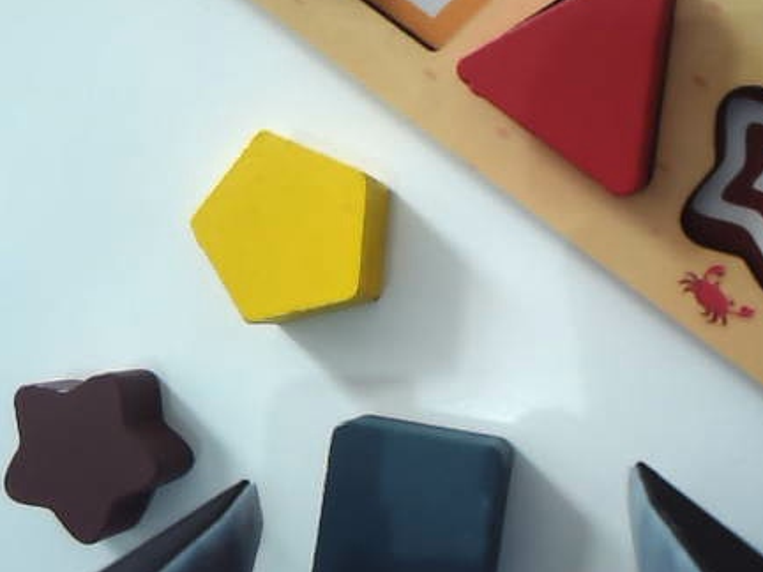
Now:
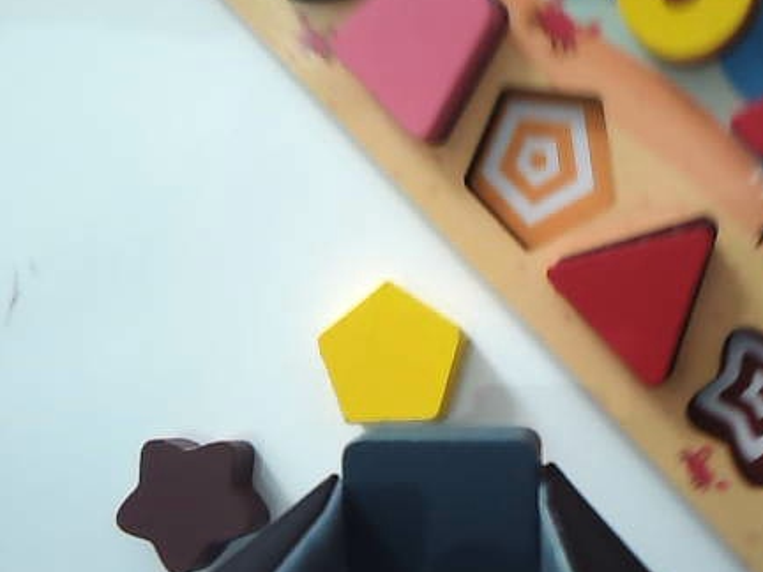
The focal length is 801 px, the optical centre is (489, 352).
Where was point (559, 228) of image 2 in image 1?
[469, 9]
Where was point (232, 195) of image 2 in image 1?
[62, 68]
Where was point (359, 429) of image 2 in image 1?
[278, 334]
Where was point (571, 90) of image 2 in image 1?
out of view
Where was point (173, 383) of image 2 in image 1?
[49, 320]
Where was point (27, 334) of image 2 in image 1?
out of view
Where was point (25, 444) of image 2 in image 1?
out of view
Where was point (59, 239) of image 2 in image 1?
out of view
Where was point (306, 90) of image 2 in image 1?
out of view
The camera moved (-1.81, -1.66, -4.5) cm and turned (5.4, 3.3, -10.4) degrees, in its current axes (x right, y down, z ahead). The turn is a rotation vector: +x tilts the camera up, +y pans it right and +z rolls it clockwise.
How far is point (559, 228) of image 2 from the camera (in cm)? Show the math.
In image 1: (469, 9)
Lens distortion: small
With the camera's turn undone = (469, 9) rotated by (-5.4, -3.3, 10.4) degrees = (478, 92)
Shift in y = 92 − 228 = -136 px
Pixels from centre = 92 − 352 = -260 px
Depth = (focal length × move down − pixels from centre × move ahead) ÷ shift = (801 × (-1.66) − (-260) × (-4.5)) ÷ (-136) = (-1329.66 − 1170) ÷ (-136) = -2499.66 ÷ (-136) = 18.4 cm
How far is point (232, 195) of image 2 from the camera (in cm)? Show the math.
In image 1: (62, 68)
Lens distortion: small
With the camera's turn undone = (62, 68) rotated by (-5.4, -3.3, 10.4) degrees = (69, 67)
Shift in x = 69 − 232 = -163 px
Pixels from centre = 69 − 489 = -420 px
Depth = (focal length × move right − pixels from centre × move ahead) ÷ shift = (801 × (-1.81) − (-420) × (-4.5)) ÷ (-163) = (-1449.81 − 1890) ÷ (-163) = -3339.81 ÷ (-163) = 20.5 cm
